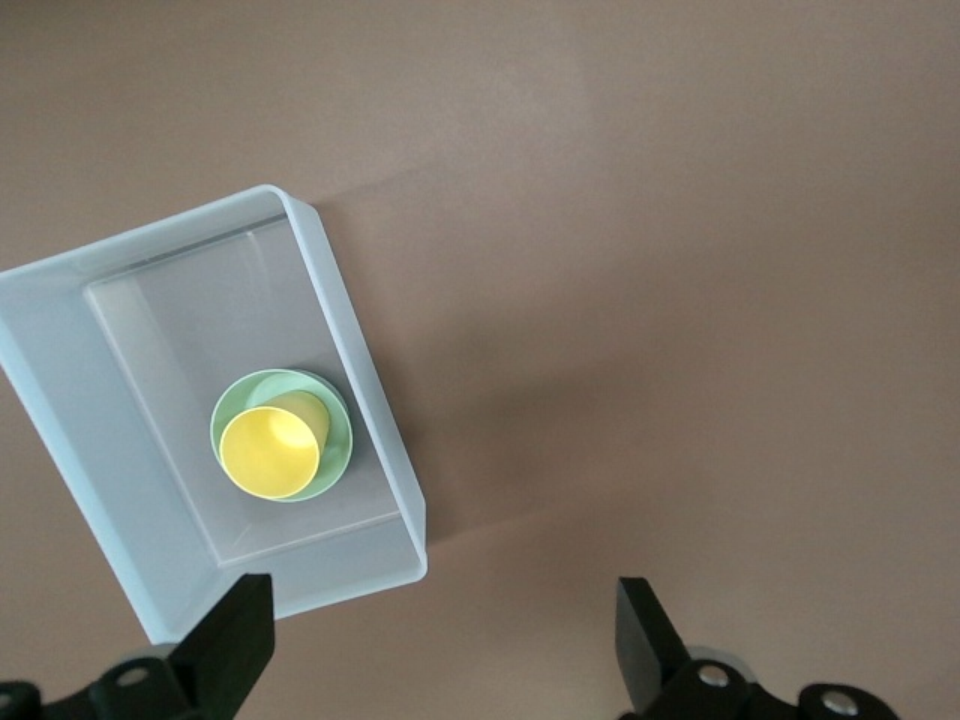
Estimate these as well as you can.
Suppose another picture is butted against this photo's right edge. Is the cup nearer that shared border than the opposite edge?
No.

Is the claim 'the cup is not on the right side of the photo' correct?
Yes.

